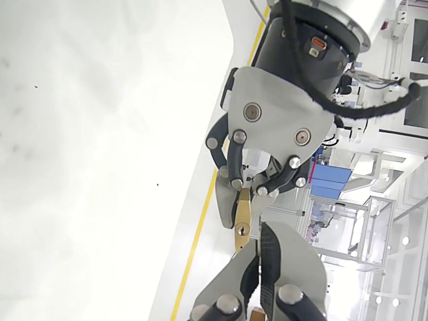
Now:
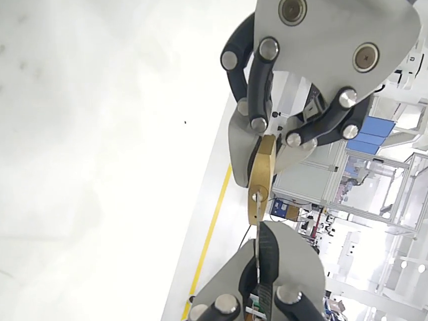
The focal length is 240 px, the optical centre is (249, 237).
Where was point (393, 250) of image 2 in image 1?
[366, 286]
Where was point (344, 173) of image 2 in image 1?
[311, 217]
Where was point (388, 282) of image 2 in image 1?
[367, 319]
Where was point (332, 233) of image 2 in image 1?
hidden
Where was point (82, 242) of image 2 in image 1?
[57, 298]
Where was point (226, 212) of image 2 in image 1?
[202, 259]
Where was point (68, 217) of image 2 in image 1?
[46, 274]
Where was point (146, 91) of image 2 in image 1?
[122, 162]
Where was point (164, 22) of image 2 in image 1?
[139, 107]
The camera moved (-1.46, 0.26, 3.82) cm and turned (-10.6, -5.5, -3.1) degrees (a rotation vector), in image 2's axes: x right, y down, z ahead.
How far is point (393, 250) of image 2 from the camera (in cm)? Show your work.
Match in image 1: (366, 286)
Lens distortion: small
Without the rotation = (366, 286) rotated by (10.6, 5.5, 3.1) degrees = (391, 249)
Parallax in x = 391 - 393 = -2 px, too small to triangulate
Estimated depth: about 606.5 cm
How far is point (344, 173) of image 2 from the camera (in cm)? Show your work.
Match in image 1: (311, 217)
Lens distortion: small
Without the rotation = (311, 217) rotated by (10.6, 5.5, 3.1) degrees = (341, 174)
Parallax in x = 341 - 344 = -3 px, too small to triangulate
Estimated depth: about 327.5 cm
